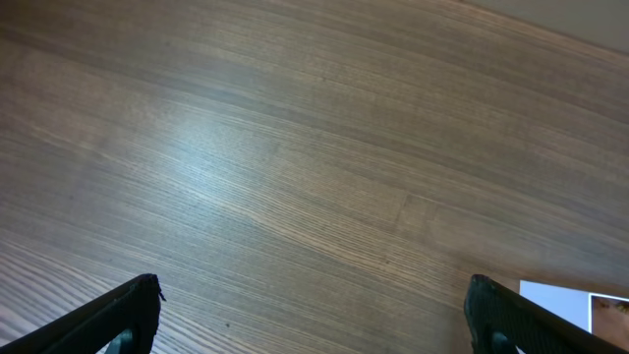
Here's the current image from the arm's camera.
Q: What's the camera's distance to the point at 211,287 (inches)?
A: ~14.0 inches
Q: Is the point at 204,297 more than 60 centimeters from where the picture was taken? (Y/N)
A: N
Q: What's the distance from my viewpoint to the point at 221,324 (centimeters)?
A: ~34.7 centimeters
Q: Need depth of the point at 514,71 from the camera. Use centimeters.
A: ~41.8 centimeters
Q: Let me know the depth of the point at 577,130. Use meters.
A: ~0.400 meters
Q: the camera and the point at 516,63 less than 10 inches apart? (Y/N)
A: N
